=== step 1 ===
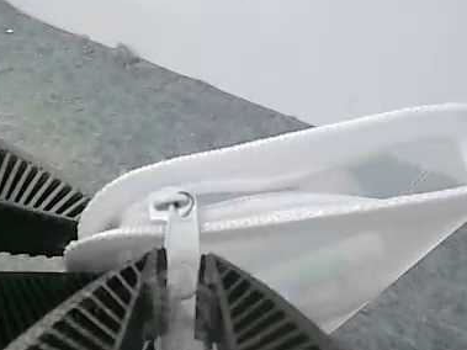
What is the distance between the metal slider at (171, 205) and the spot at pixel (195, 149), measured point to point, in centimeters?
Around 32.8 cm.
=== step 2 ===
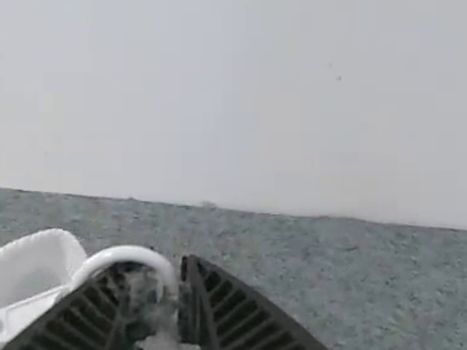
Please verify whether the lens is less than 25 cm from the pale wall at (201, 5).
No.
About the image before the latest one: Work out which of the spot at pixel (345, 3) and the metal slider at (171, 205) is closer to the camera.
The metal slider at (171, 205).
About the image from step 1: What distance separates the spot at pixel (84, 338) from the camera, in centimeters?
Around 9.8 cm.
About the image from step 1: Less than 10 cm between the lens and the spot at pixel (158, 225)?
No.
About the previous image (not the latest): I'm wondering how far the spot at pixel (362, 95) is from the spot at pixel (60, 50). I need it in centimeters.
Around 31.0 cm.
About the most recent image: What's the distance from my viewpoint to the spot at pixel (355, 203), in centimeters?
Around 47.1 cm.
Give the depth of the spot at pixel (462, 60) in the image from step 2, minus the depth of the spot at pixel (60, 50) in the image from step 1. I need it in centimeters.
-17.7 cm.
